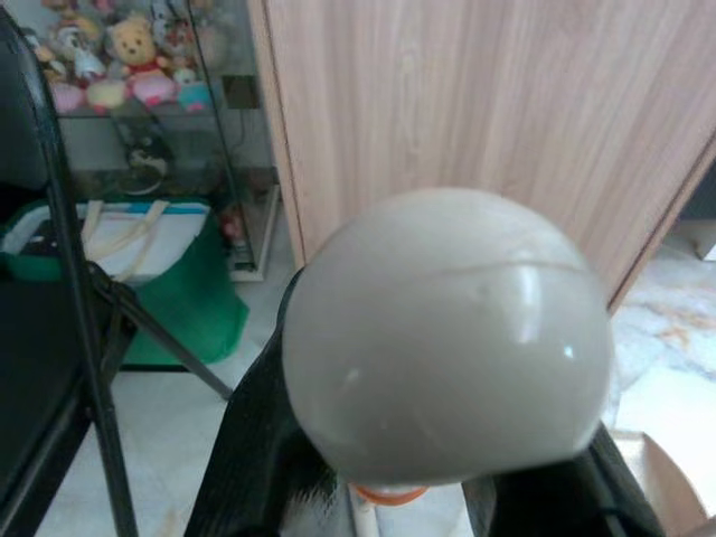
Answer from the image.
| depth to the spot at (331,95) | 0.519 metres |
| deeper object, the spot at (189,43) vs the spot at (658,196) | the spot at (189,43) |
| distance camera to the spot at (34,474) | 0.387 metres |
